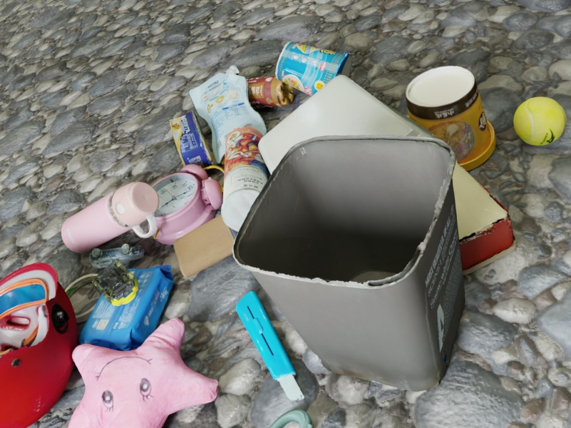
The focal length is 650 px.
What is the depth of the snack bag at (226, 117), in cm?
117.3
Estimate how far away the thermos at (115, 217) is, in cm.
103.1
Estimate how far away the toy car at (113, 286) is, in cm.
90.5
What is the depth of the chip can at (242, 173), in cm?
100.7
